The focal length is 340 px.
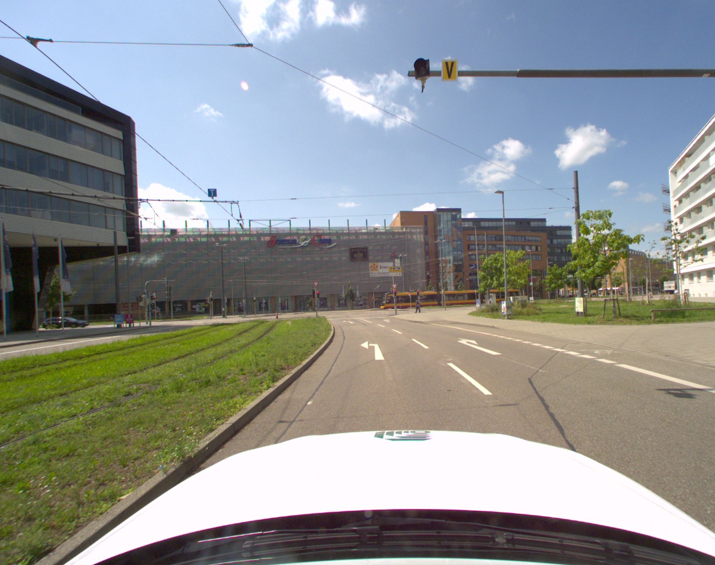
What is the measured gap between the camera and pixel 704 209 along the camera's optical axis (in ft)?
128

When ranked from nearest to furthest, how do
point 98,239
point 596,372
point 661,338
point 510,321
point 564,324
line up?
point 596,372 → point 661,338 → point 564,324 → point 510,321 → point 98,239

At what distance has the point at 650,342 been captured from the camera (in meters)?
9.27

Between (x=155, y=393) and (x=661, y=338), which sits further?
(x=661, y=338)

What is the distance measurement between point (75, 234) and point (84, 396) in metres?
36.4

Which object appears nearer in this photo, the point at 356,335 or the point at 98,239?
the point at 356,335

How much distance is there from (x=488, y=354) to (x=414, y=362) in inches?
94.1

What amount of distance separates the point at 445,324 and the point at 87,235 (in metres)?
34.7

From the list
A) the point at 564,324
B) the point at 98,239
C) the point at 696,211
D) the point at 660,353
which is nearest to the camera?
the point at 660,353

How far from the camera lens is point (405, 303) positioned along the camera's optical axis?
70.6 metres

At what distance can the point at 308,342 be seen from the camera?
13509mm

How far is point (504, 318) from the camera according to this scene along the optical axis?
22621 mm

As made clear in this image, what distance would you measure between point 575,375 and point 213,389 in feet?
22.3

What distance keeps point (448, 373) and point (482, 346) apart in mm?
4708

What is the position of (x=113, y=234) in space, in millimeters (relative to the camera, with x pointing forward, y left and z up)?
(38303, 24226, 4692)

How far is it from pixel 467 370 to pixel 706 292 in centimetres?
5716

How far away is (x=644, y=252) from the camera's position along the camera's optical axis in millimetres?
28569

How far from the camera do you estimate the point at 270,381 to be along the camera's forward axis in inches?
247

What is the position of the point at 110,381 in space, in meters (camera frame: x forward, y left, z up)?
(7.92, 5.19, -2.11)

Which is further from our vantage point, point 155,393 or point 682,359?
point 682,359

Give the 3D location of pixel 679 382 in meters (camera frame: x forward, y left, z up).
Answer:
(5.33, -5.68, -1.73)

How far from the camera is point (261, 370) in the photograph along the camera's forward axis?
8.01 meters

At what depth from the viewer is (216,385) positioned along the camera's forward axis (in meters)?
6.71
